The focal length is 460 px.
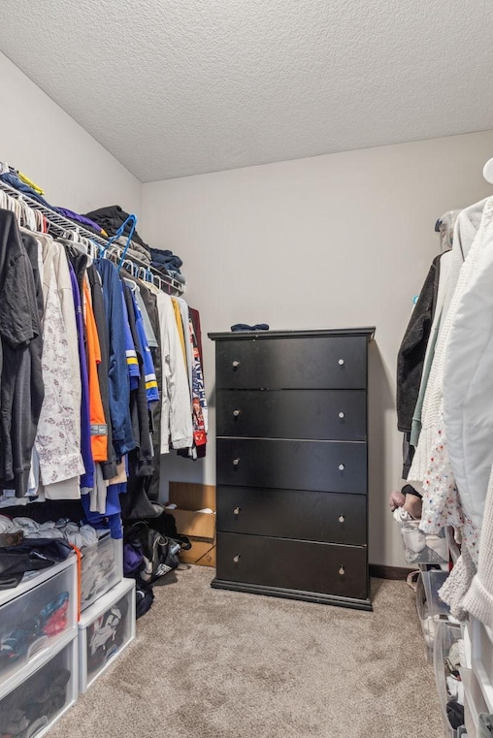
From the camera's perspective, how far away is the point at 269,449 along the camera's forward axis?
96.8 inches

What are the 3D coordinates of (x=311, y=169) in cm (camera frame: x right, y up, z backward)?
(40, 124, -294)

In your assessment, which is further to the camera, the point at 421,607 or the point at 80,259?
the point at 421,607

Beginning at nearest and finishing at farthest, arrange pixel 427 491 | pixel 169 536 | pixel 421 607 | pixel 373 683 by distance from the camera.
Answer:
pixel 427 491
pixel 373 683
pixel 421 607
pixel 169 536

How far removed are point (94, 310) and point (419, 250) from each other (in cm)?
195

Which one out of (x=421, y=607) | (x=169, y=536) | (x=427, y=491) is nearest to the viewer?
(x=427, y=491)

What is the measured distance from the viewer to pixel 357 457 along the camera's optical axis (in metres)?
2.35

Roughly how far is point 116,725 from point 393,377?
2.18 m

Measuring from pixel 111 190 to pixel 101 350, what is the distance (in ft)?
5.01

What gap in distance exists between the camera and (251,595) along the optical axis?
7.86 ft

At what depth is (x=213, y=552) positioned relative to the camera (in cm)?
280

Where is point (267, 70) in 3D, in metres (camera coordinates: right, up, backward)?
(0.09, 1.35, -2.15)

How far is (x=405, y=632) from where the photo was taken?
204 centimetres

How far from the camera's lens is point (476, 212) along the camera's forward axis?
120 cm

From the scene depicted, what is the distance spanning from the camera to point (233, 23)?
6.17ft

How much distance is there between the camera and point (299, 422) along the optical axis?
7.97 feet

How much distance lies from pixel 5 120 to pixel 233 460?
1.92 m

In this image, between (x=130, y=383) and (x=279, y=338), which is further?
(x=279, y=338)

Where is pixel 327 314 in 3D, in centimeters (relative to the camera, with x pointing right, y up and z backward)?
(50, 33, -289)

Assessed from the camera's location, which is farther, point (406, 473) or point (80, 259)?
point (406, 473)

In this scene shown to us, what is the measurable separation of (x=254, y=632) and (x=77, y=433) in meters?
1.26

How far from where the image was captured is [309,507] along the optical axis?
94.1 inches

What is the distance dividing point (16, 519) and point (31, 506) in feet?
0.42
